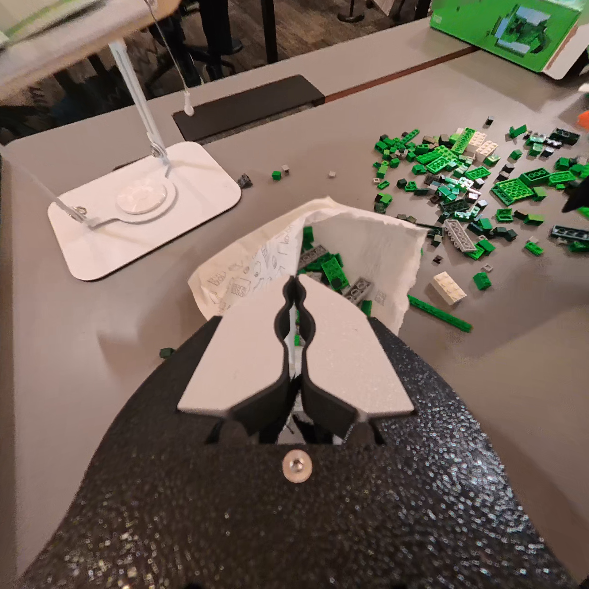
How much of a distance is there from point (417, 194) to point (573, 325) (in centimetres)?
21.2

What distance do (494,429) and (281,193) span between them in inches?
13.25

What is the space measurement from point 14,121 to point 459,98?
2274 mm

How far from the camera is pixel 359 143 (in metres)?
0.38

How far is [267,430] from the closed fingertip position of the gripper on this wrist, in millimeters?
142

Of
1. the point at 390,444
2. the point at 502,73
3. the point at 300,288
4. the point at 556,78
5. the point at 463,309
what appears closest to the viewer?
the point at 390,444

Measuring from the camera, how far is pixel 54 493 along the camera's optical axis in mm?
196

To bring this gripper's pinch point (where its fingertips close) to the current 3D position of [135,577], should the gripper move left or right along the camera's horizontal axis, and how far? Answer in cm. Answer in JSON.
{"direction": "left", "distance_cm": 2.4}

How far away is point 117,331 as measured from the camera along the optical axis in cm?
25.6

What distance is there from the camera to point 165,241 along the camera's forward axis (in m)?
0.30

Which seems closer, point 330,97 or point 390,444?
point 390,444

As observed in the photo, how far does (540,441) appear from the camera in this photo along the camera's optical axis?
199mm

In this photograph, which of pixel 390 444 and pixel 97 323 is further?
pixel 97 323

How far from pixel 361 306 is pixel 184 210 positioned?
0.861 feet

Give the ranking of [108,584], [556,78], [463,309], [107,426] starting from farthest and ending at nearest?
[556,78] → [463,309] → [107,426] → [108,584]

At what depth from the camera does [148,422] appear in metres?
0.06

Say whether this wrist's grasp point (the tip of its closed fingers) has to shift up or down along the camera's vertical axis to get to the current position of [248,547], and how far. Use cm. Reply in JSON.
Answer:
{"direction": "down", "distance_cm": 5.0}

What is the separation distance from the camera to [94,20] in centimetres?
19.1

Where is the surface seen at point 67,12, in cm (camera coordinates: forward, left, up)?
(17.5, 16.1, 19.9)

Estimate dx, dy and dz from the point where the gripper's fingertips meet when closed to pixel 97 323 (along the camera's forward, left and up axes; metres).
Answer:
(0.117, 0.208, -0.040)

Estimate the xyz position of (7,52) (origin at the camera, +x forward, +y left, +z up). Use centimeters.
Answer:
(16.5, 19.2, 16.2)

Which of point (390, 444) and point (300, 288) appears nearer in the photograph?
point (390, 444)

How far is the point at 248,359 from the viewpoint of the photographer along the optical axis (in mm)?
78

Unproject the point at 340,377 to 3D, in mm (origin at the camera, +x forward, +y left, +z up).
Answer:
(72, -14, -24)

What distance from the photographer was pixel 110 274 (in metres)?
0.29

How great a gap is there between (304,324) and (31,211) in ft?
1.48

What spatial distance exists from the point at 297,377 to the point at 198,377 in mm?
161
